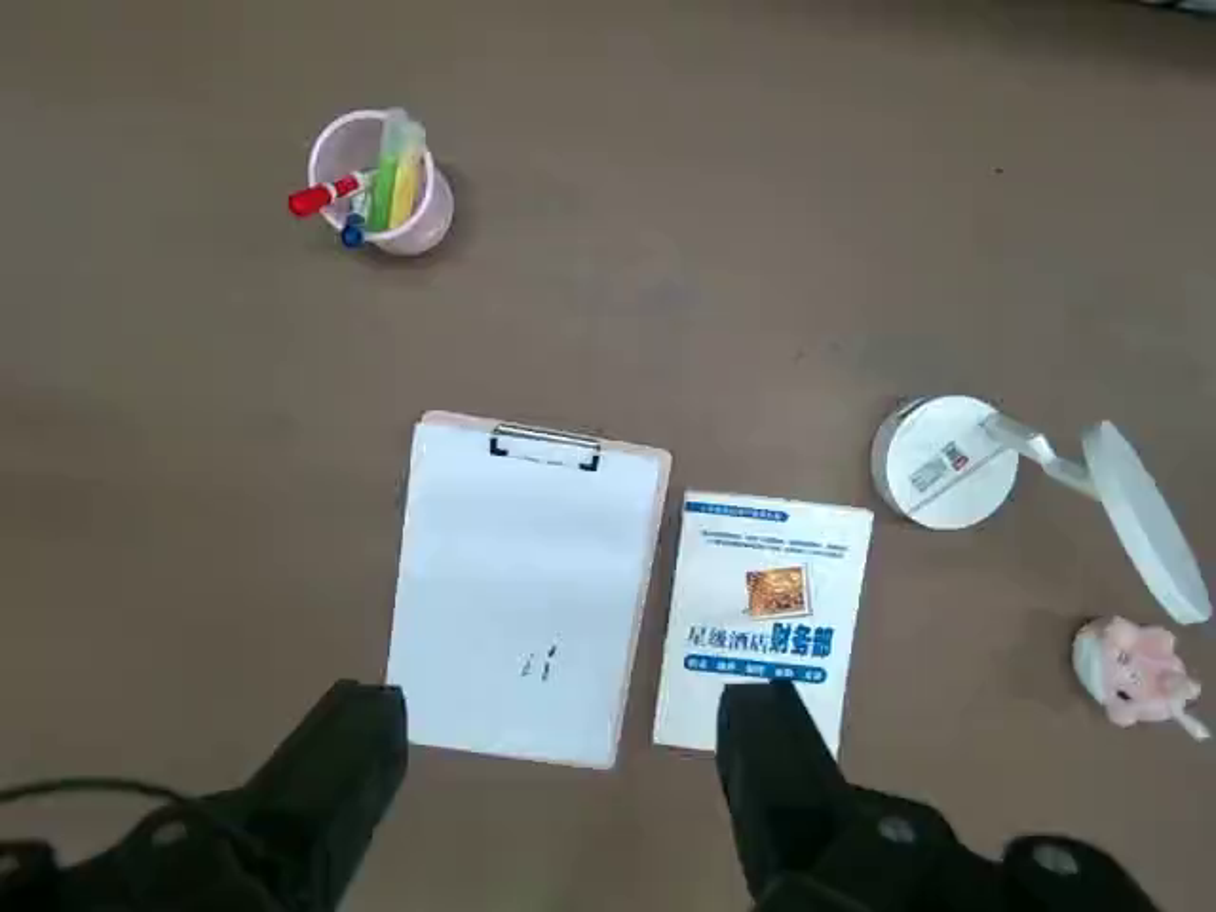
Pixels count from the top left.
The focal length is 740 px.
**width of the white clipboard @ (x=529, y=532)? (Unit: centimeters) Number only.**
21.9

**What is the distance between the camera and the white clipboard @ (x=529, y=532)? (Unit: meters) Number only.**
0.655

